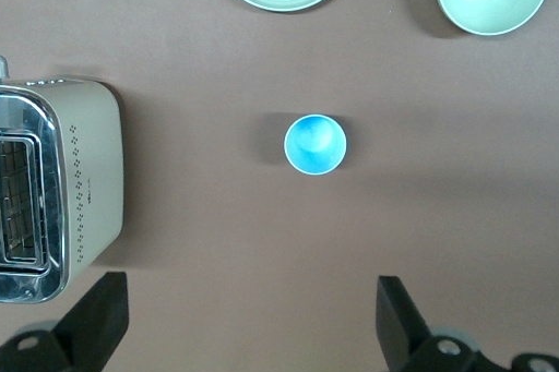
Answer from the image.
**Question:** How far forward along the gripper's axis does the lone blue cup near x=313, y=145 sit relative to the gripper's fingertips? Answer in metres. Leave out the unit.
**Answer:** 0.436

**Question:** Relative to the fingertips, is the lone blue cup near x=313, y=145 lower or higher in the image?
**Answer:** higher

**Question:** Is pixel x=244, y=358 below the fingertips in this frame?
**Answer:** yes

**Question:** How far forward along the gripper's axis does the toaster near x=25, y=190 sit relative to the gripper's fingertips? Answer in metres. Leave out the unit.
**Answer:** 0.325

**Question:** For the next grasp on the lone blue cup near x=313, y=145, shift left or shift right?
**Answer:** right

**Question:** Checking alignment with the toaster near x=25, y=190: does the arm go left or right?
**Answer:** left

